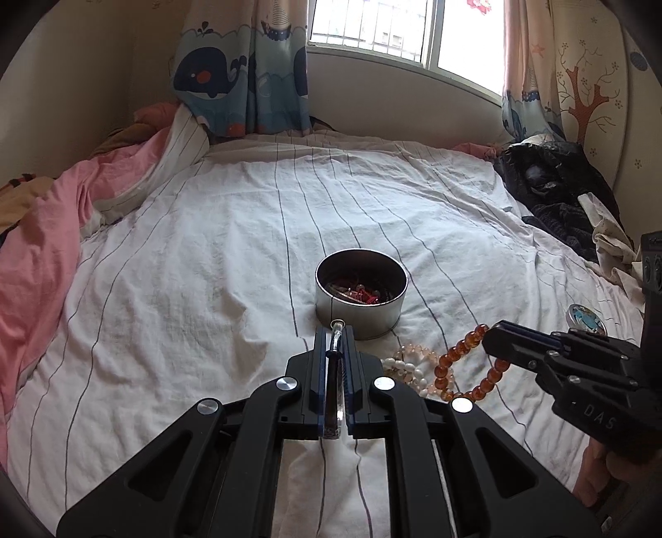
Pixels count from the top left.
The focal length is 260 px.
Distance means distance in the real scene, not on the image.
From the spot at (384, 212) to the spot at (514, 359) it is 0.43 m.
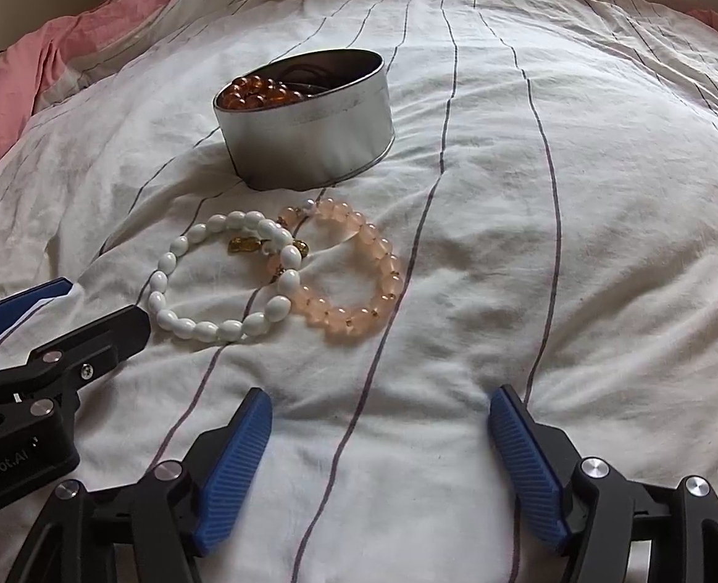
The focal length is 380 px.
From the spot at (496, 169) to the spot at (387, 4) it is 0.51 m.
